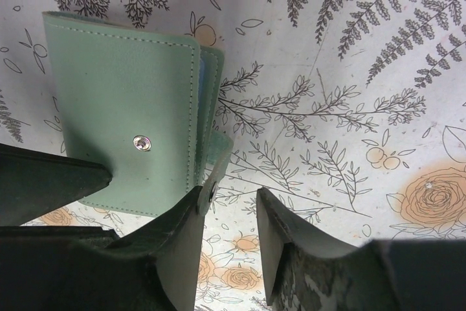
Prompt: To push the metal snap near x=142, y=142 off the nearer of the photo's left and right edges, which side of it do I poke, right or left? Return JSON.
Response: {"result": "right"}

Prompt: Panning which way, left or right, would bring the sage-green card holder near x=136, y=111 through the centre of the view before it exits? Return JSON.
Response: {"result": "left"}

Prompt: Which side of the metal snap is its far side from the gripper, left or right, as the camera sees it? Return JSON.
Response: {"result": "left"}

